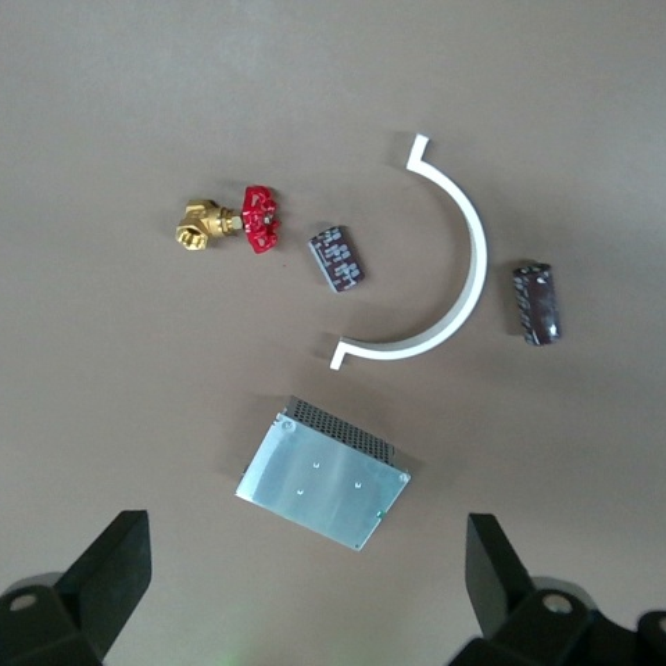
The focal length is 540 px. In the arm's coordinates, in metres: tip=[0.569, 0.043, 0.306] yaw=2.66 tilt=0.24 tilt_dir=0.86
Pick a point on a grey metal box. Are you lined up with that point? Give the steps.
Grey metal box: pixel (319, 472)
Spot straight below the gripper: (348, 297)
Offset right in the picture ≈ -0.026 m
Offset up in the picture ≈ -0.151 m
Picture right, in the arm's axes = (cos(yaw), sin(yaw)) = (cos(2.66), sin(2.66)) = (-0.886, 0.463)
Picture up, in the arm's axes = (-sin(yaw), cos(yaw)) = (-0.463, -0.886)
Move = offset right × picture right + offset up × picture up = -0.026 × (-0.886, 0.463) + (-0.151) × (-0.463, -0.886) = (0.093, 0.122) m
New position = tip + move = (0.569, 0.043) + (0.093, 0.122) = (0.662, 0.165) m
Distance to move = √(0.093² + 0.122²) = 0.153 m
Lined up (within 0.02 m)? 0.153 ≥ 0.02, so no
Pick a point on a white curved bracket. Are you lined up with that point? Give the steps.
White curved bracket: pixel (443, 329)
Spot straight below the gripper: (348, 297)
Offset right in the picture ≈ 0.078 m
Offset up in the picture ≈ -0.022 m
Picture right, in the arm's axes = (cos(yaw), sin(yaw)) = (cos(2.66), sin(2.66)) = (-0.886, 0.463)
Picture up, in the arm's axes = (-sin(yaw), cos(yaw)) = (-0.463, -0.886)
Move = offset right × picture right + offset up × picture up = 0.078 × (-0.886, 0.463) + (-0.022) × (-0.463, -0.886) = (-0.059, 0.056) m
New position = tip + move = (0.569, 0.043) + (-0.059, 0.056) = (0.510, 0.099) m
Distance to move = √((-0.059)² + 0.056²) = 0.081 m
Lined up (within 0.02 m)? 0.081 ≥ 0.02, so no
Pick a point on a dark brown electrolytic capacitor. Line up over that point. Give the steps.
Dark brown electrolytic capacitor: pixel (533, 280)
Spot straight below the gripper: (348, 297)
Offset right in the picture ≈ 0.146 m
Offset up in the picture ≈ 0.019 m
Picture right, in the arm's axes = (cos(yaw), sin(yaw)) = (cos(2.66), sin(2.66)) = (-0.886, 0.463)
Picture up, in the arm's axes = (-sin(yaw), cos(yaw)) = (-0.463, -0.886)
Move = offset right × picture right + offset up × picture up = 0.146 × (-0.886, 0.463) + 0.019 × (-0.463, -0.886) = (-0.138, 0.051) m
New position = tip + move = (0.569, 0.043) + (-0.138, 0.051) = (0.431, 0.094) m
Distance to move = √((-0.138)² + 0.051²) = 0.147 m
Already lined up (within 0.02 m)? 0.147 ≥ 0.02, so no
